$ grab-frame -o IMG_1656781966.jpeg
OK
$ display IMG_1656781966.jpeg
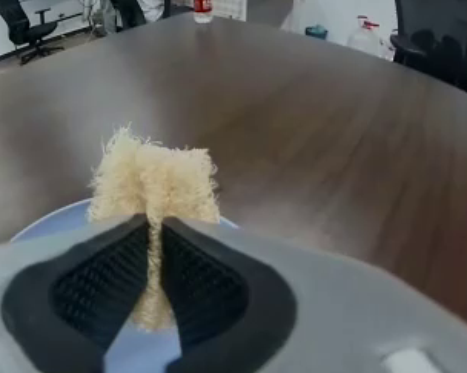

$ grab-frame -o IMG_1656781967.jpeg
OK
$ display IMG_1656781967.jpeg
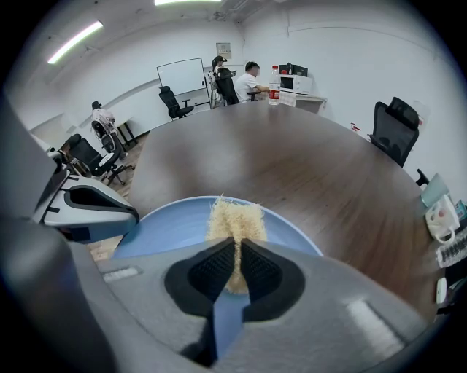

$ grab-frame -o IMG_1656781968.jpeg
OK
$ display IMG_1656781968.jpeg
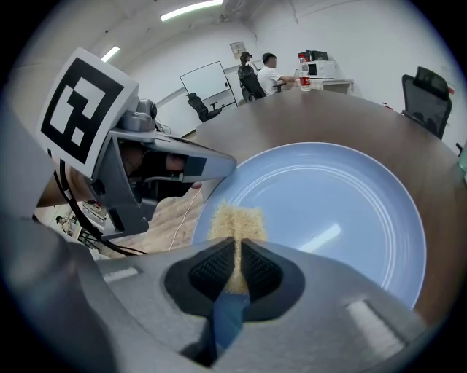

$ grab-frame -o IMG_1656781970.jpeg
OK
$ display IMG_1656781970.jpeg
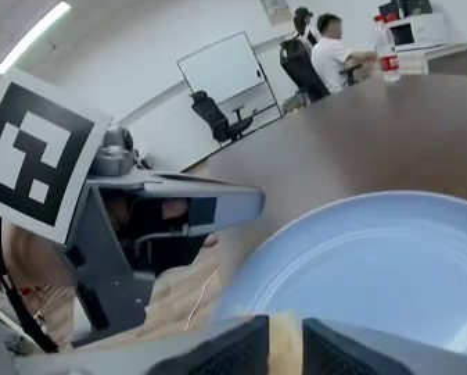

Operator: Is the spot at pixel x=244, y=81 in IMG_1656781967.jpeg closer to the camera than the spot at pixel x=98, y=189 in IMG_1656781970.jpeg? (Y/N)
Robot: N
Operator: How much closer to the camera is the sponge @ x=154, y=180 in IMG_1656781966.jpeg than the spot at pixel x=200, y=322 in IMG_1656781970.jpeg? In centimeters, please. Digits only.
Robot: 107.2
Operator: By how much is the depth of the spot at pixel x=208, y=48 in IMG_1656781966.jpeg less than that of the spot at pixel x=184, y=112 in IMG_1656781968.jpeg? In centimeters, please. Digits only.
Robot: 253.0
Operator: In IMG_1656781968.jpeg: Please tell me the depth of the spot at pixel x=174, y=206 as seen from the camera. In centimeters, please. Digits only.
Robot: 148.8
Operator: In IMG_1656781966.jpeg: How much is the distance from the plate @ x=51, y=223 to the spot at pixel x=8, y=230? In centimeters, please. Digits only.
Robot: 7.7
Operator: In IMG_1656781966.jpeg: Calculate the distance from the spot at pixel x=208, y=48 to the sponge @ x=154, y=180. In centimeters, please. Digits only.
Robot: 50.4
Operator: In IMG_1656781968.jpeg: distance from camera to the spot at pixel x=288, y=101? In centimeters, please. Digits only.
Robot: 42.1
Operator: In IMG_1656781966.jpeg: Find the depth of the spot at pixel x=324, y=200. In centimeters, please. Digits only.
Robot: 26.6
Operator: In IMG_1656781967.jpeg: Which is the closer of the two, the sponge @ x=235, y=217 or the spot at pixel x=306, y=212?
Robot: sponge @ x=235, y=217
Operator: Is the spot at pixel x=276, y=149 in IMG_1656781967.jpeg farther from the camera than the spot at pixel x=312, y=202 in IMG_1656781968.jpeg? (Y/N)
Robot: Y
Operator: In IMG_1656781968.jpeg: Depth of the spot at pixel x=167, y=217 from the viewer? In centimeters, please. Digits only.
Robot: 138.9
